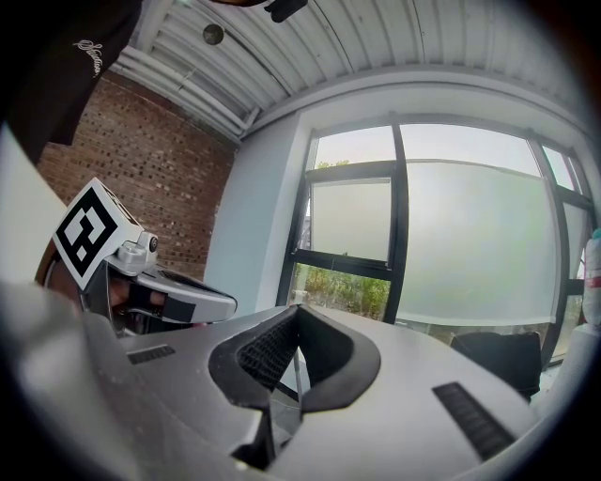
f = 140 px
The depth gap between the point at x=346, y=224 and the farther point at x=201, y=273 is 49 centimetres.
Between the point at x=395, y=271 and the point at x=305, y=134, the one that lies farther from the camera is the point at x=305, y=134.
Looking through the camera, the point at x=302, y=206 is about 135 centimetres away.
